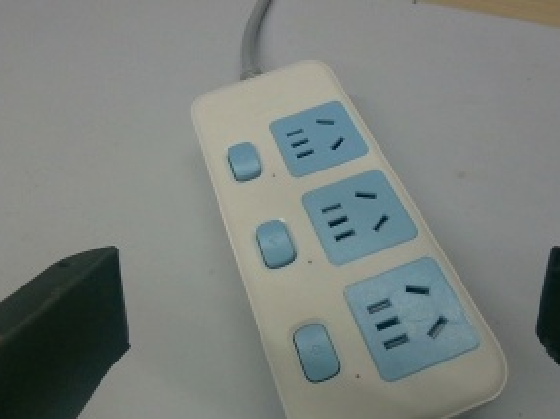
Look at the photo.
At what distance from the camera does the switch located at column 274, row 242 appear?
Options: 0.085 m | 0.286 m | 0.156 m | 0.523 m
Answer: 0.156 m
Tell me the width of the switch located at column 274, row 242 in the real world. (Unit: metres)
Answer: 0.011 m
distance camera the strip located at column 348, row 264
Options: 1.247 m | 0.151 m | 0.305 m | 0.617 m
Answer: 0.151 m
